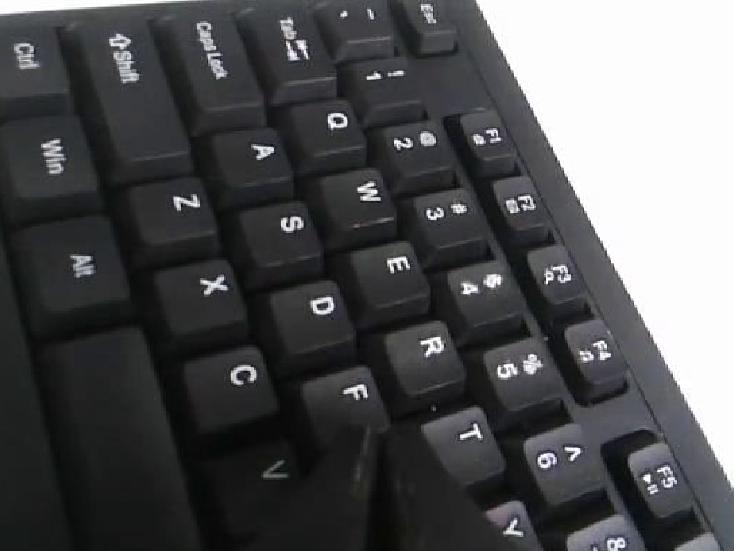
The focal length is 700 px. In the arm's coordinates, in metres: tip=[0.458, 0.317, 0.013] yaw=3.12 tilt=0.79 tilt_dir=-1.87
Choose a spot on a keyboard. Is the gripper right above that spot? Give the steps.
Keyboard: pixel (223, 231)
Where the gripper would land: (369, 515)
Error right in the image ~ -0.030 m
Error up in the image ~ 0.054 m
Image right, in the arm's axes = (cos(yaw), sin(yaw)) = (cos(3.12), sin(3.12)) = (-1.000, 0.022)
Image up, in the arm's axes = (-sin(yaw), cos(yaw)) = (-0.022, -1.000)
Move = error right * image right + error up * image up = -0.030 * (-1.000, 0.022) + 0.054 * (-0.022, -1.000) = (0.029, -0.055) m
New position = tip + move = (0.458, 0.317) + (0.029, -0.055) = (0.487, 0.262) m
Distance to move = sqrt(0.029**2 + (-0.055)**2) = 0.062 m
Lined up (within 0.02 m)? 0.062 >= 0.02, so no
